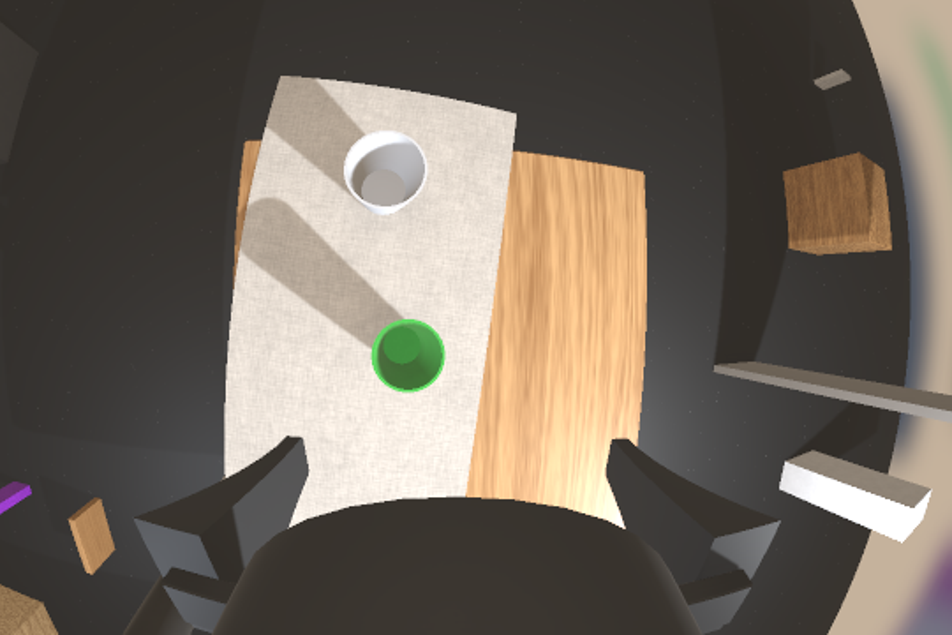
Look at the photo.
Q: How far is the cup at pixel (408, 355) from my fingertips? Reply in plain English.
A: Looks like 39.4 centimetres.
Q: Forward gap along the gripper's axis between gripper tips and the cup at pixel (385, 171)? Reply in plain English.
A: About 41.9 centimetres along the axis.
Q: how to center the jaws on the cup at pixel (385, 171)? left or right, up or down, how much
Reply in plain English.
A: The move is 9.1 centimetres to the left and 12.5 centimetres up.
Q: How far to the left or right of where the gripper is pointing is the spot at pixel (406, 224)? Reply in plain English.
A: Maybe 6.4 centimetres to the left.
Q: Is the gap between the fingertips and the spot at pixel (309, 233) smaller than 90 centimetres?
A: yes
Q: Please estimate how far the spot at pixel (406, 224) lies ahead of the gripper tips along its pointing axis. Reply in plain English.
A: 41.4 centimetres ahead.
